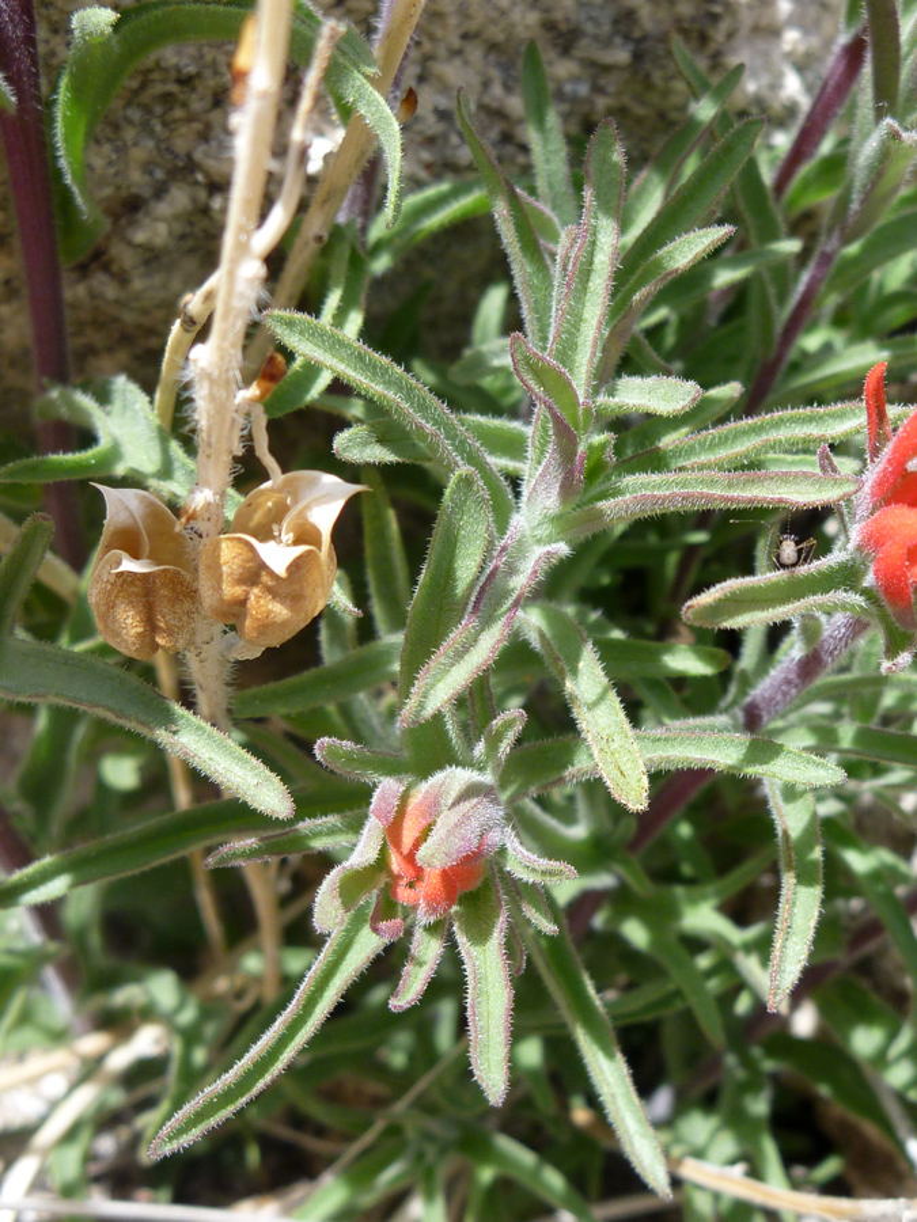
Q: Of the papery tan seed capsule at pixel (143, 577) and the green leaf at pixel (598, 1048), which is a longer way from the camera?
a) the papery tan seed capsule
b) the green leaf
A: b)
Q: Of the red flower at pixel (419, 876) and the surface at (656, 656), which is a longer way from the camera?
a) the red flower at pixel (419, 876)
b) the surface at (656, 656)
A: b)
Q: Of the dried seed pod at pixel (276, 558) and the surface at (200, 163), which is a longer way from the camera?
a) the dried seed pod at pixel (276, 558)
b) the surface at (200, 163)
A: b)
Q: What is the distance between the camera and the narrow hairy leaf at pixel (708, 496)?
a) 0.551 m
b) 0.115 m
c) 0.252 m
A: b)
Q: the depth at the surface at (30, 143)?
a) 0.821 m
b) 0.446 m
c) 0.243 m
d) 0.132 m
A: d)
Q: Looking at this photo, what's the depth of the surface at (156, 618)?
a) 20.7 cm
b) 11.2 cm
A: b)
